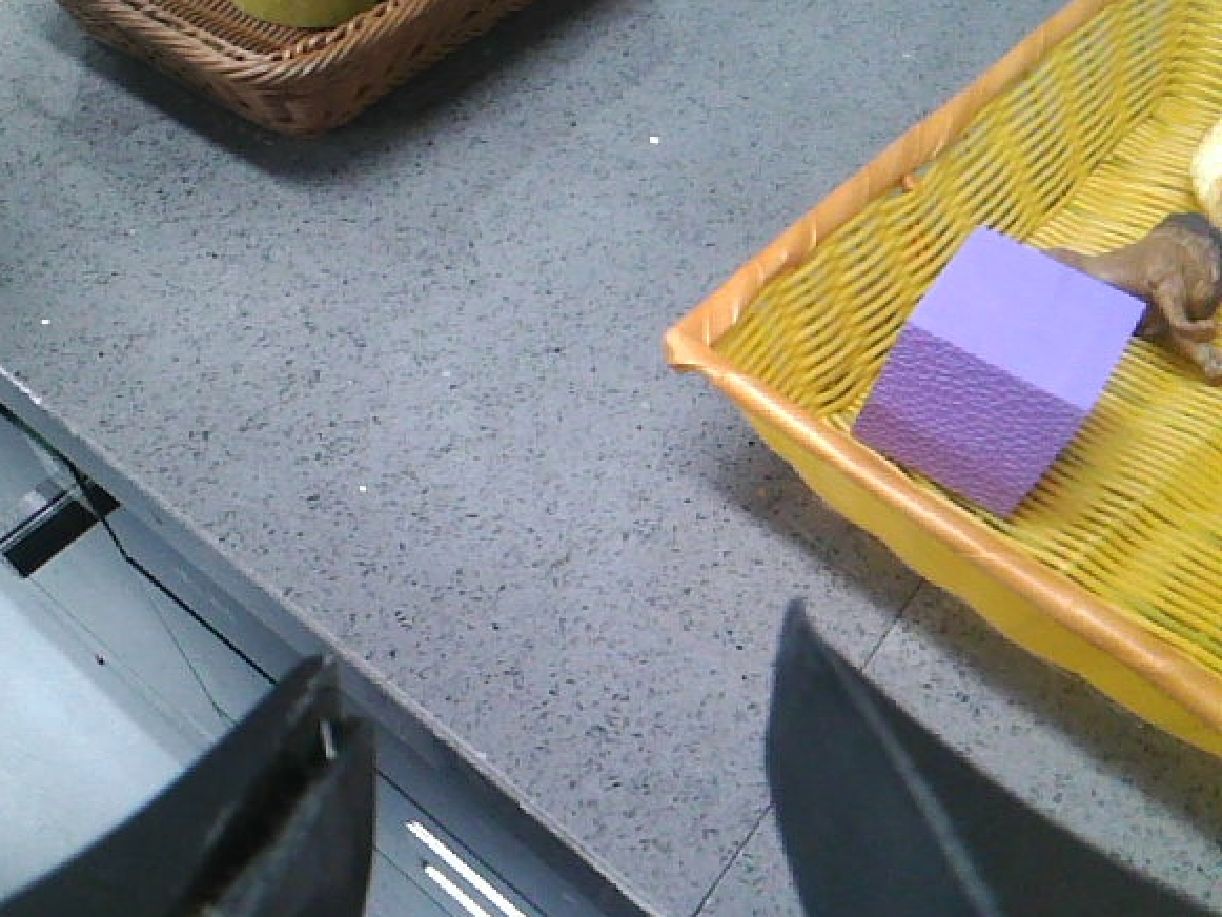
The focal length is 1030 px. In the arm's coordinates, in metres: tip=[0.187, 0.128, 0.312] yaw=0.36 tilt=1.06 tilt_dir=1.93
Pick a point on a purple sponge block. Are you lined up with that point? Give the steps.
Purple sponge block: pixel (1002, 371)
Going straight down, the gripper lands: below the image
Gap right in the image ≈ 0.135 m
Gap up in the image ≈ 0.169 m
Image right, in the arm's axes = (cos(yaw), sin(yaw)) = (cos(0.36), sin(0.36)) = (0.936, 0.352)
Image up, in the arm's axes = (-sin(yaw), cos(yaw)) = (-0.352, 0.936)
Move = gap right × image right + gap up × image up = 0.135 × (0.936, 0.352) + 0.169 × (-0.352, 0.936) = (0.067, 0.206) m
New position = tip + move = (0.187, 0.128) + (0.067, 0.206) = (0.254, 0.334) m
Distance to move = √(0.067² + 0.206²) = 0.217 m
Lined up (within 0.02 m)? 0.217 ≥ 0.02, so no
